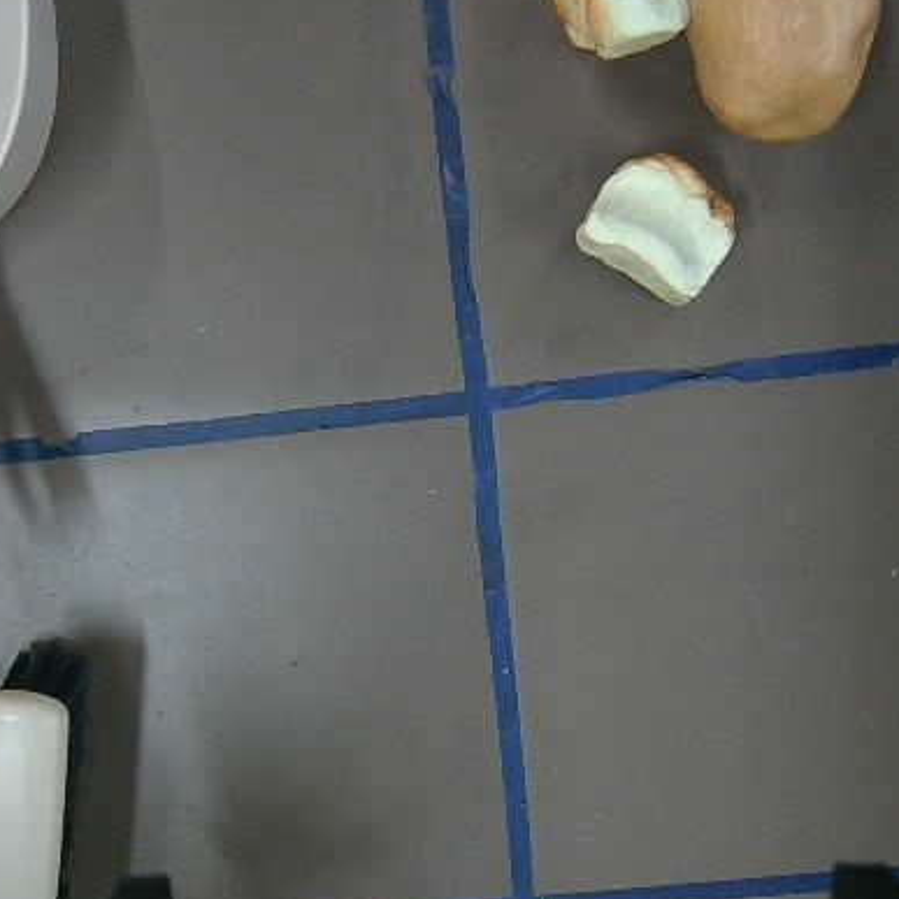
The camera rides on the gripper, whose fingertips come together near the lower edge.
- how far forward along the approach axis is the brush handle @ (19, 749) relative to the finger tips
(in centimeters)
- 27 centimeters
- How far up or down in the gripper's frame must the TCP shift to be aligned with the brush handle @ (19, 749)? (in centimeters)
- down by 7 centimeters
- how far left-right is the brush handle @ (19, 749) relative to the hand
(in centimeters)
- left by 17 centimeters
